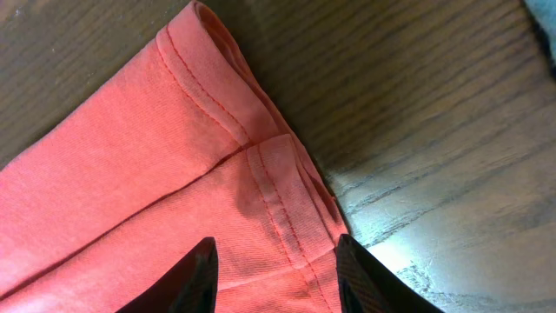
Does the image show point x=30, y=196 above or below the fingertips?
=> Above
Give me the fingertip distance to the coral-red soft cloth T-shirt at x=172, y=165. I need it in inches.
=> Approximately 2.6 inches
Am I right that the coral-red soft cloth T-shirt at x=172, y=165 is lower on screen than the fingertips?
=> No
